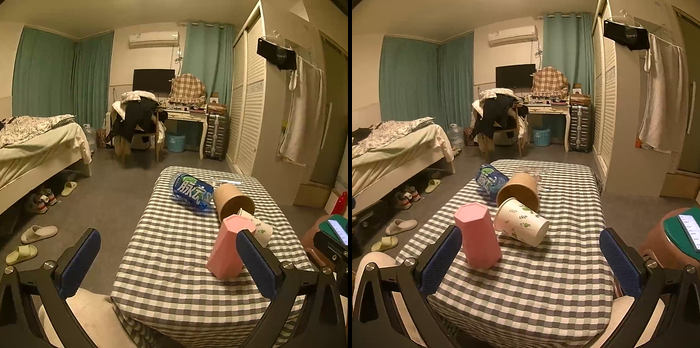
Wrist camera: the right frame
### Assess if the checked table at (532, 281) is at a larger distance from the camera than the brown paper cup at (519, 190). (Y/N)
N

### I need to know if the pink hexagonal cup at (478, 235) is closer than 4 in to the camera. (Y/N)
N

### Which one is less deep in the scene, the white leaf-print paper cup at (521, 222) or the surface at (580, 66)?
the white leaf-print paper cup at (521, 222)

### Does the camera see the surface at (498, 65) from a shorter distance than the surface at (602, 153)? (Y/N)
N

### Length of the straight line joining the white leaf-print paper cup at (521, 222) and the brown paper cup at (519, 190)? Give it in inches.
about 3.8 in

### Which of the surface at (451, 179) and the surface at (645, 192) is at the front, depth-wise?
the surface at (645, 192)

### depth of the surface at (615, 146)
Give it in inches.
about 45.2 in

